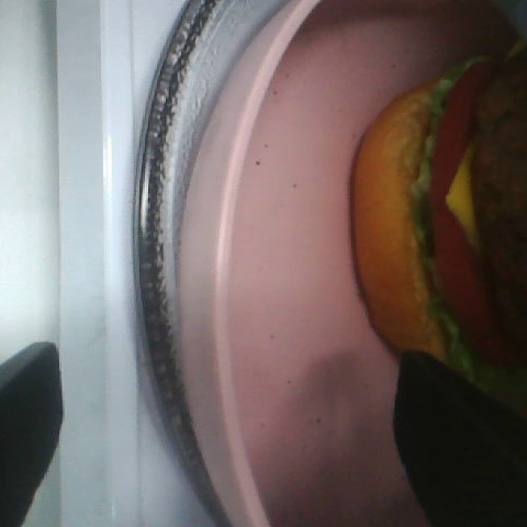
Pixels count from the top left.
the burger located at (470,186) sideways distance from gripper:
Right by 6.2cm
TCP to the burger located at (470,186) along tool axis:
3.8cm
